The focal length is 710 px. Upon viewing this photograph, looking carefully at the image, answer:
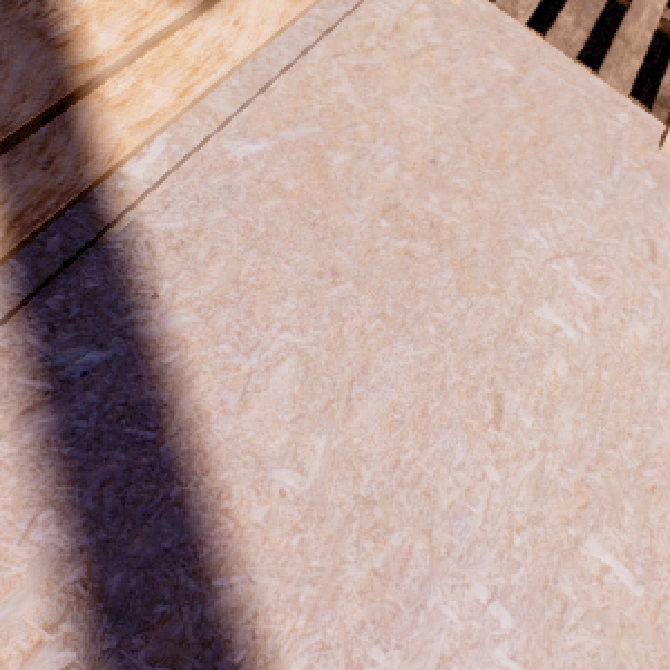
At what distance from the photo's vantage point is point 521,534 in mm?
1539

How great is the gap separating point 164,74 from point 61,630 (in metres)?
1.20

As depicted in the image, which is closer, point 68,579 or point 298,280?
point 68,579

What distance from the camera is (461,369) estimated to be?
5.41 ft

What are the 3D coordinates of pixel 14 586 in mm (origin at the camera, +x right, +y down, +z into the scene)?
(-490, 375, 1280)

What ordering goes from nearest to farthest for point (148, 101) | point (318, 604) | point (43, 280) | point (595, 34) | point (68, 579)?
point (68, 579) < point (318, 604) < point (43, 280) < point (148, 101) < point (595, 34)

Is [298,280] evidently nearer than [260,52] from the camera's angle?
Yes

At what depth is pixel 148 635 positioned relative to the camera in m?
1.30

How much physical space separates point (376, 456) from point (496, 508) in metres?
0.28

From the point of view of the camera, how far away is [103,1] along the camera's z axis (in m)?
1.72

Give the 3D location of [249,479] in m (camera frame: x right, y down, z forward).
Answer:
(-0.15, 0.25, 1.43)

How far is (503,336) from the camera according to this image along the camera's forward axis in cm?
172

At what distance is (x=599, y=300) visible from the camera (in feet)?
6.05

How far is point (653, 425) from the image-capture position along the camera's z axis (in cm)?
174

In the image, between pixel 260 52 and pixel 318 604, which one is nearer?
pixel 318 604

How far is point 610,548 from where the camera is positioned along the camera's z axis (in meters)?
1.58

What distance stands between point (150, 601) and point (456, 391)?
0.71m

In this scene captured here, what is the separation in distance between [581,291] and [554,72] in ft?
2.93

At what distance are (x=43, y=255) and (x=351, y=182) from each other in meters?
0.71

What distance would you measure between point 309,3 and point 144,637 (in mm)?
1637

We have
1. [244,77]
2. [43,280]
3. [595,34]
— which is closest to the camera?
[43,280]

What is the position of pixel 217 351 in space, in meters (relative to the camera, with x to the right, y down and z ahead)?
(-0.23, 0.02, 1.51)

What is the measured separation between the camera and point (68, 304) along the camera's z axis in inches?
57.6
